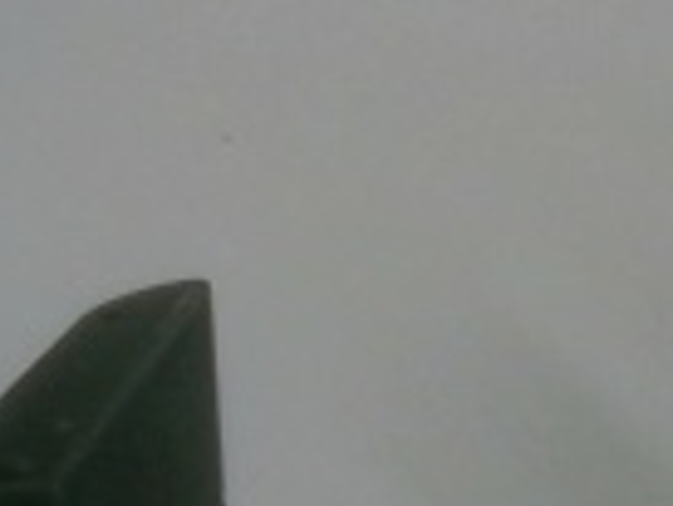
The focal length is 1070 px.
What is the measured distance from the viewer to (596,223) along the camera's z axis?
233mm

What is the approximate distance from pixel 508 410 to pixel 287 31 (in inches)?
4.65

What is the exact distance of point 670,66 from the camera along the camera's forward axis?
254mm

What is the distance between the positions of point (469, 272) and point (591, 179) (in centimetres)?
3.7

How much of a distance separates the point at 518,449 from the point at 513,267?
42 millimetres

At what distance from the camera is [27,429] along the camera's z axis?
0.076m

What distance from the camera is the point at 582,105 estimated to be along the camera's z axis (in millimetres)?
252

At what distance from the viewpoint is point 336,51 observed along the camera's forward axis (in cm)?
27.1

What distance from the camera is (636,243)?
22.9cm

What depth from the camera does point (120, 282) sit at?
0.243 metres

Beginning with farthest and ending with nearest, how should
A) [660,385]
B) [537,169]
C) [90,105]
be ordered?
[90,105]
[537,169]
[660,385]

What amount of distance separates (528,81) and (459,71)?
0.017 metres

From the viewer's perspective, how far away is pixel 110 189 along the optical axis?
258mm

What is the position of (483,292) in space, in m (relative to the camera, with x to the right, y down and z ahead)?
(0.032, 0.008, 0.228)

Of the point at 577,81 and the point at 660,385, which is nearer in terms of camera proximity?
the point at 660,385

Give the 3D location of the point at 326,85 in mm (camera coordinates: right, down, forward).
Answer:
(-1, -41, 265)

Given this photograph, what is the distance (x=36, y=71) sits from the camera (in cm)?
28.0

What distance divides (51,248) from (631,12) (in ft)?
0.497

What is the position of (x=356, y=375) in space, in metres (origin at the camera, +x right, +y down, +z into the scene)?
(0.005, 0.026, 0.223)

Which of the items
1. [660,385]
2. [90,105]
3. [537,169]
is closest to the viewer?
[660,385]

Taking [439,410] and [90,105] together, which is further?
[90,105]

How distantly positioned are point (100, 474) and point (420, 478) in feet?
0.463
